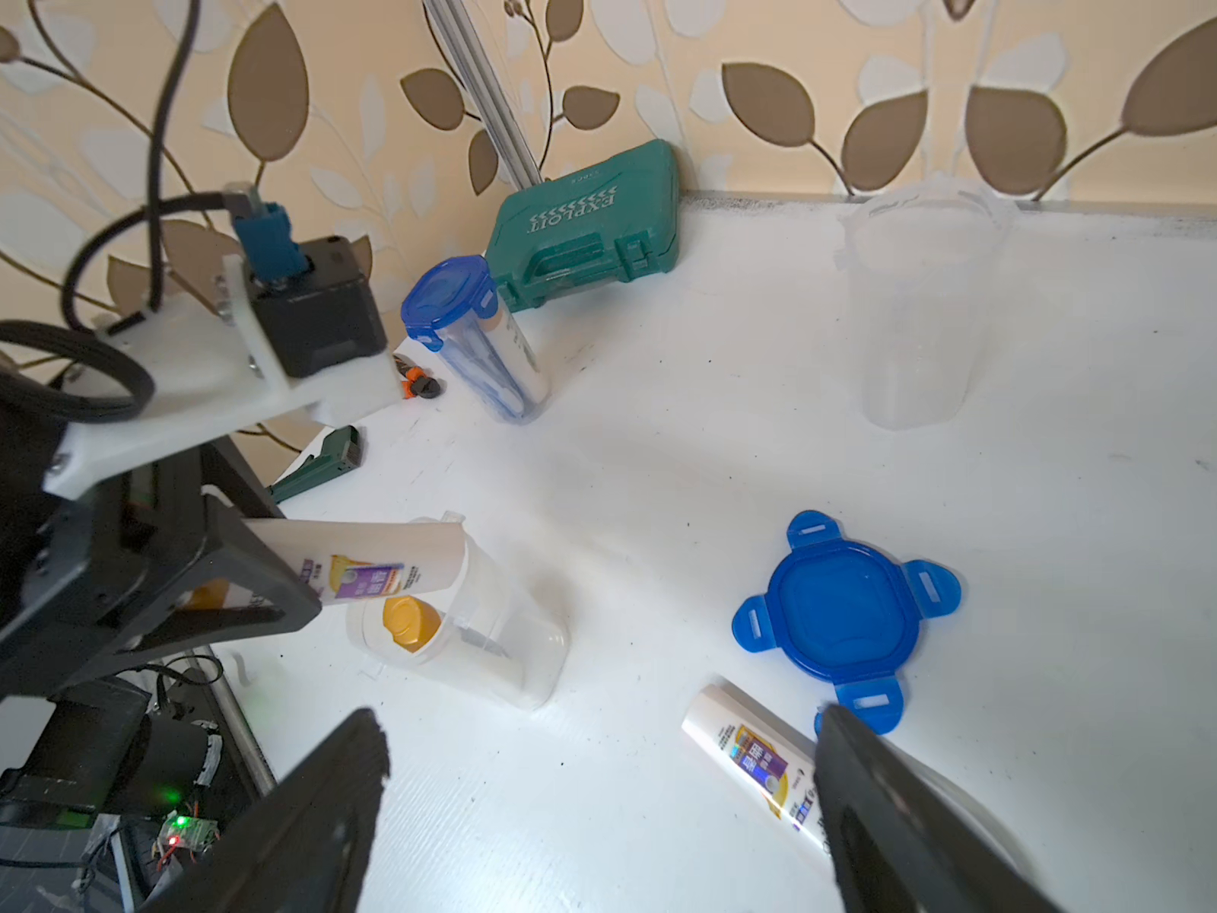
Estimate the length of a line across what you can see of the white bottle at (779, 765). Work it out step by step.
True span: about 4.0 cm
Endpoints: (750, 795), (801, 744)
Span in pixels = sqrt((801 - 750)^2 + (795 - 744)^2) = 72 px
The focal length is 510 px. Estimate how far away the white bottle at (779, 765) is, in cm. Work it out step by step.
Depth = focal length * true span / span in pixels = 510 * 4.0 / 72 = 28.3 cm
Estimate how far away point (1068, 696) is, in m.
0.260
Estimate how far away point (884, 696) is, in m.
0.286
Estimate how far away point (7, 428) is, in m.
0.138
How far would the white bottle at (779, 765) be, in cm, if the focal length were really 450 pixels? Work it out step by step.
Depth = focal length * true span / span in pixels = 450 * 4.0 / 72 = 25.0 cm
